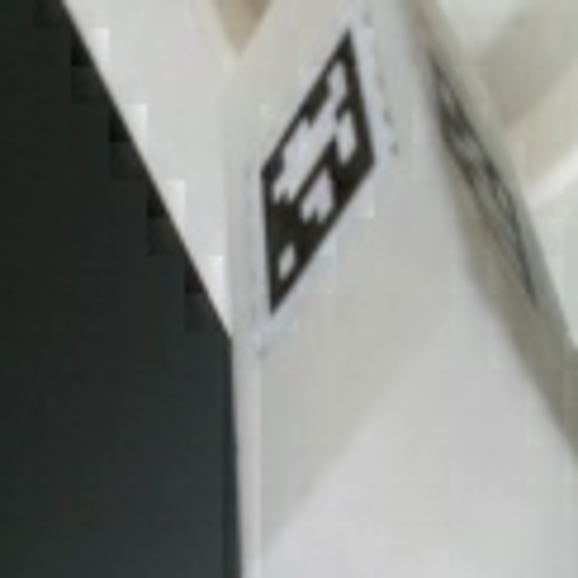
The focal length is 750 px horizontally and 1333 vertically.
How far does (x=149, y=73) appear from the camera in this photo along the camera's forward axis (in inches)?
5.99

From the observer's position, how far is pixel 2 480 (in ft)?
0.719

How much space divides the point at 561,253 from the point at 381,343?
0.270 ft

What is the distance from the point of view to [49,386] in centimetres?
20.9

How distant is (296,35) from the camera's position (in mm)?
128

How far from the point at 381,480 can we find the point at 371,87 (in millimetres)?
34

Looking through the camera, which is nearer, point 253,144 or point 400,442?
point 400,442

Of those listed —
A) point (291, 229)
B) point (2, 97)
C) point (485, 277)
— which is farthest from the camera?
point (2, 97)

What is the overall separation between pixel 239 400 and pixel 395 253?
0.029 m

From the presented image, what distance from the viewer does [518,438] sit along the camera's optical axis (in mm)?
83

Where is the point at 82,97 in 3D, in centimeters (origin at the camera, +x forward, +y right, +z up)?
(18.4, -5.0, 2.6)

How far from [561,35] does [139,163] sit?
101 mm

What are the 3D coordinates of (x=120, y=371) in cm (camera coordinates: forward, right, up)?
(20.6, -4.6, -1.3)

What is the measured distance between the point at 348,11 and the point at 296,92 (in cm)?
1.2

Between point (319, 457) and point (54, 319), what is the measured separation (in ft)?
0.433

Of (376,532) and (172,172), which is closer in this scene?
(376,532)

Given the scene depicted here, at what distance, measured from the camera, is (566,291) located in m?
0.157

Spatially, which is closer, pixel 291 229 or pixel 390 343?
pixel 390 343

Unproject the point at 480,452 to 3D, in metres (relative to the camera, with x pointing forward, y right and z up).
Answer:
(0.084, 0.022, -0.010)

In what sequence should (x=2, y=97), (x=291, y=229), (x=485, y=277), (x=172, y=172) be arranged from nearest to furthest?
(x=485, y=277), (x=291, y=229), (x=172, y=172), (x=2, y=97)

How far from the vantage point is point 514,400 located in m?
0.082

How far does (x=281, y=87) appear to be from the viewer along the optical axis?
0.126 metres

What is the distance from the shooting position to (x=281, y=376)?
0.100m
